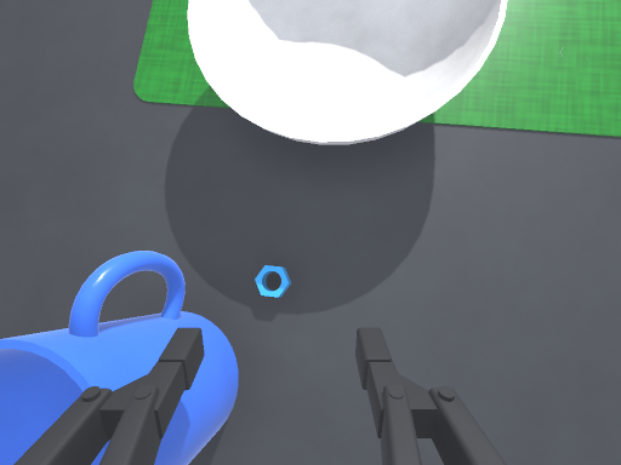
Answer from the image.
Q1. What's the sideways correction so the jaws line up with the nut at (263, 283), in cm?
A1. Left: 1.7 centimetres

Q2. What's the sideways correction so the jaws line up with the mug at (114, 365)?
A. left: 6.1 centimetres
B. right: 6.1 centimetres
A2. A.

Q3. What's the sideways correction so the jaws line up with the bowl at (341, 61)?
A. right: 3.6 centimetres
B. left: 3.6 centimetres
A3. A.

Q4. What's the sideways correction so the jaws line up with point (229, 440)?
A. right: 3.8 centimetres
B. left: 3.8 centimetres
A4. B.

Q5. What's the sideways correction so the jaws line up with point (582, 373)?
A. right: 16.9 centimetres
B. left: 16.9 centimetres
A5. A.

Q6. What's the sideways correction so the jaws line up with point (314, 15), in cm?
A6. Right: 1.7 centimetres

